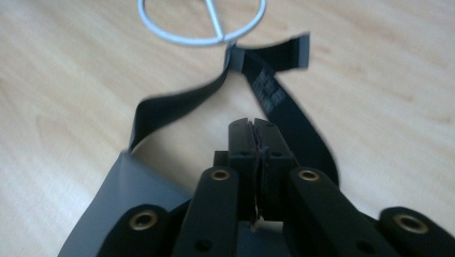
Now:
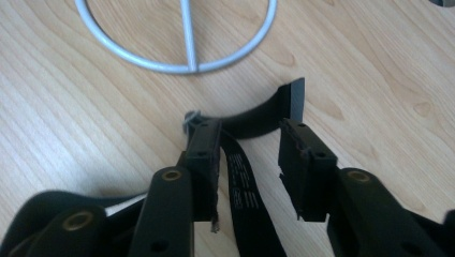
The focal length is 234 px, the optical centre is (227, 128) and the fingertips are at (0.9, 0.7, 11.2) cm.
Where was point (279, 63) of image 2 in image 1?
[277, 28]
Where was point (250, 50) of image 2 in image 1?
[256, 23]
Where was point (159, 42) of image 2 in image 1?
[196, 31]
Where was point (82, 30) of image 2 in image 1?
[147, 32]
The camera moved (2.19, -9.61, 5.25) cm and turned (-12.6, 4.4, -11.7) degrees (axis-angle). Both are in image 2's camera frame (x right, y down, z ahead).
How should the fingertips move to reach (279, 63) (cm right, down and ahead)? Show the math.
In image 1: (277, 28)
Lens distortion: small
Corrected for the turn = (277, 28) rotated by (12.6, -4.4, 11.7) degrees = (290, -25)
Shift in y = -25 - 63 = -88 px
Pixels from centre = -25 - 128 = -153 px
Depth = (focal length * move down - pixels from centre * move ahead) / shift = (234 * (-9.61) - (-153) * 5.25) / (-88) = (-2248.74 - (-803.25)) / (-88) = -1445.49 / (-88) = 16.4 cm
Right of the camera = (x - centre x) * depth / focal length = (279 - 227) * 16.4 / 234 = 3.6 cm
Down from the camera = (y - centre y) * depth / focal length = (63 - 128) * 16.4 / 234 = -4.6 cm
Offset = (right, down, depth) - fingertips = (3.6, -4.6, 16.4) - (0.9, 0.7, 11.2) = (2.7, -5.3, 5.2) cm
Would the fingertips close on that exact spot? no
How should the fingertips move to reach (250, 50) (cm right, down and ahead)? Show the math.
In image 1: (256, 23)
Lens distortion: small
Corrected for the turn = (256, 23) rotated by (12.6, -4.4, 11.7) degrees = (269, -37)
Shift in y = -37 - 50 = -87 px
Pixels from centre = -37 - 128 = -165 px
Depth = (focal length * move down - pixels from centre * move ahead) / shift = (234 * (-9.61) - (-165) * 5.25) / (-87) = (-2248.74 - (-866.25)) / (-87) = -1382.49 / (-87) = 15.9 cm
Right of the camera = (x - centre x) * depth / focal length = (250 - 227) * 15.9 / 234 = 1.6 cm
Down from the camera = (y - centre y) * depth / focal length = (50 - 128) * 15.9 / 234 = -5.3 cm
Offset = (right, down, depth) - fingertips = (1.6, -5.3, 15.9) - (0.9, 0.7, 11.2) = (0.7, -6.0, 4.7) cm
Would the fingertips close on that exact spot? no
